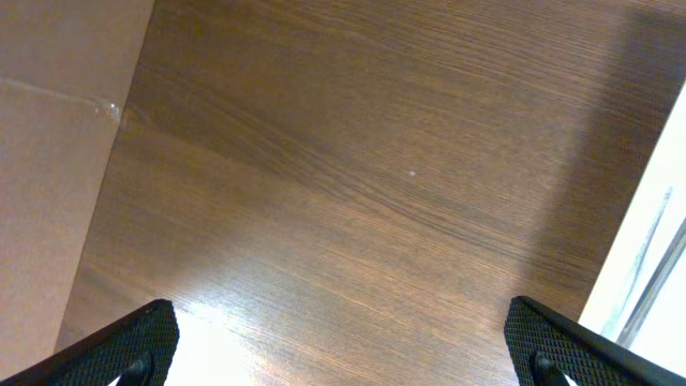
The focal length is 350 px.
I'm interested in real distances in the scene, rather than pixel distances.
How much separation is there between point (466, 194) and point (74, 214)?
1.521 ft

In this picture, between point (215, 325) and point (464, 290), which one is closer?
point (464, 290)

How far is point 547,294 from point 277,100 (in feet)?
1.157

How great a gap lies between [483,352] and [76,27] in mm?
535

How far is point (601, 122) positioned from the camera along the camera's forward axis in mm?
335

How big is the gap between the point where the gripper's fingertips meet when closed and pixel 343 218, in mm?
290

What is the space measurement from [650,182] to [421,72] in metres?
0.224

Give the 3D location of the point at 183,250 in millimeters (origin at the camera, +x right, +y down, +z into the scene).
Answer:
(-197, 69, 424)

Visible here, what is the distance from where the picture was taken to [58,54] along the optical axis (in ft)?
1.121

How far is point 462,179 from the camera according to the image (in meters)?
0.361

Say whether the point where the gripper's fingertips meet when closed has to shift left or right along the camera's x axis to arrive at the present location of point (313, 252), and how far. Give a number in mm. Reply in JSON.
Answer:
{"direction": "left", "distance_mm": 34}

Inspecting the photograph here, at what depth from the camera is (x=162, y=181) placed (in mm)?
427

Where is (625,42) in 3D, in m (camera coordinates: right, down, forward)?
(0.269, -0.145, 0.330)

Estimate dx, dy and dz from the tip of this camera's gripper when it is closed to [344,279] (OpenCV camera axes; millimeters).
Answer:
(1, 61, 291)

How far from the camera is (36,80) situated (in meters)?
0.332

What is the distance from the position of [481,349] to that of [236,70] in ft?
1.346

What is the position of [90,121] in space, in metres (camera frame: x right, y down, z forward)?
(-0.295, -0.084, 0.399)

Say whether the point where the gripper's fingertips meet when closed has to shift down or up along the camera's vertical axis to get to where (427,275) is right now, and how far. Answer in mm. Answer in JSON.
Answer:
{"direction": "down", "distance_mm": 52}

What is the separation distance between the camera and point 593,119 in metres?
0.336

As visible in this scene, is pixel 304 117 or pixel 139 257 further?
pixel 139 257

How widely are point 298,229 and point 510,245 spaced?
22.6cm

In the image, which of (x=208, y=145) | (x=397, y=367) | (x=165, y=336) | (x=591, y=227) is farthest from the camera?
(x=208, y=145)

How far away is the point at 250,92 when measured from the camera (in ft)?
1.322

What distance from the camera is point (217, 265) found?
416mm

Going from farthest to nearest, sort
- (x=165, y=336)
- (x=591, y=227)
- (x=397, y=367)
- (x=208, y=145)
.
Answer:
(x=208, y=145) → (x=397, y=367) → (x=591, y=227) → (x=165, y=336)

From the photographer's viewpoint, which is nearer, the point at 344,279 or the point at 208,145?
the point at 344,279

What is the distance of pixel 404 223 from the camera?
37.2 centimetres
